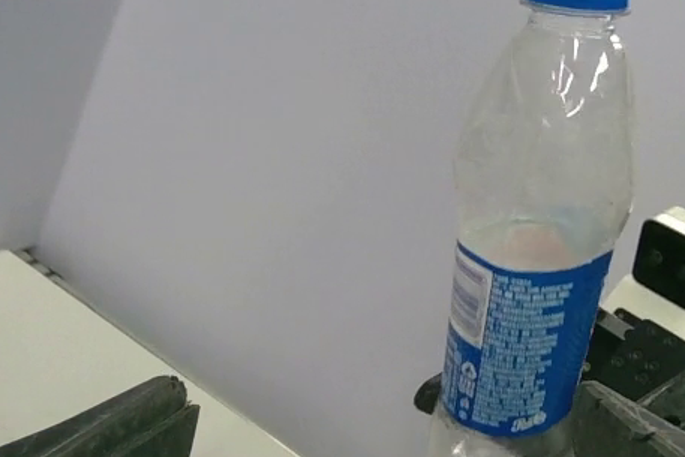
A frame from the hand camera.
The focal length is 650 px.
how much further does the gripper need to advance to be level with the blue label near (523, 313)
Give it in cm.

approximately 6.0 centimetres

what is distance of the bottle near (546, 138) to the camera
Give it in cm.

approximately 19.1 centimetres

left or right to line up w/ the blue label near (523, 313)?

right

